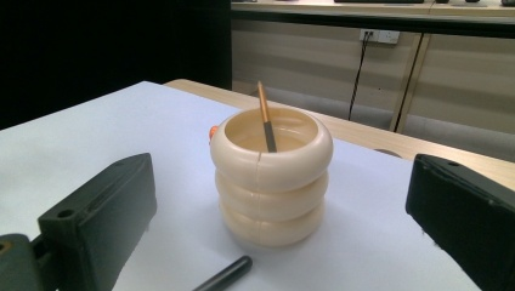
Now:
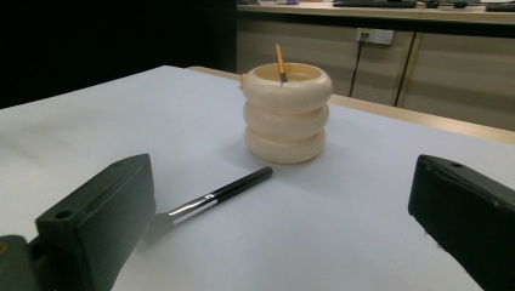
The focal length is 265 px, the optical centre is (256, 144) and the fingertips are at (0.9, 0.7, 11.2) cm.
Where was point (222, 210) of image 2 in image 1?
out of view
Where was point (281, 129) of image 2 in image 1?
[262, 208]
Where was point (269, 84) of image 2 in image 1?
[244, 152]
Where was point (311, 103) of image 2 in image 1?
[303, 178]
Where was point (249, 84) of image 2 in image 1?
[219, 148]
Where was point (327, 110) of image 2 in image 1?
[326, 177]
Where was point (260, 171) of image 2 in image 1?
[235, 266]
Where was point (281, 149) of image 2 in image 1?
[264, 231]
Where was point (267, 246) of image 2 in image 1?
out of view
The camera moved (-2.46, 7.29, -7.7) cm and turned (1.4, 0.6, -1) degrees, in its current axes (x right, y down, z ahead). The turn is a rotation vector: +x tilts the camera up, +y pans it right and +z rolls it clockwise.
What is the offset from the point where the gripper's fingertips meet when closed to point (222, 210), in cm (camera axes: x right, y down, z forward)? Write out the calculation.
In image 1: out of view, so can't triangulate
Depth ~ 25.2 cm
Right of the camera = (x - centre x) * depth / focal length = (222 - 256) * 25.2 / 265 = -3.2 cm
Down from the camera = (y - centre y) * depth / focal length = (210 - 144) * 25.2 / 265 = 6.3 cm
From the fingertips = (right, down, depth) - fingertips = (-3.2, 6.3, 25.2) - (0.9, 0.7, 11.2) = (-4.1, 5.6, 14.0) cm
Is that point where the fingertips would close? no
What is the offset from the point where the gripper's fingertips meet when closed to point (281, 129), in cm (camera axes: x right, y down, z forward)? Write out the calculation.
In image 1: (262, 208)
Lens distortion: small
With the camera's turn undone = (262, 208) rotated by (-1.4, -0.6, 1) degrees = (258, 215)
Parallax in y = 215 - 129 = 86 px
Pixels from centre = 215 - 144 = 71 px
Depth = (focal length * move down - pixels from centre * move ahead) / parallax = (265 * 7.29 - 71 * (-7.7)) / 86 = (1931.85 - (-546.7)) / 86 = 2478.55 / 86 = 28.8 cm
Right of the camera = (x - centre x) * depth / focal length = (281 - 256) * 28.8 / 265 = 2.7 cm
Down from the camera = (y - centre y) * depth / focal length = (129 - 144) * 28.8 / 265 = -1.6 cm
From the fingertips = (right, down, depth) - fingertips = (2.7, -1.6, 28.8) - (0.9, 0.7, 11.2) = (1.8, -2.3, 17.6) cm
Is that point where the fingertips would close? no
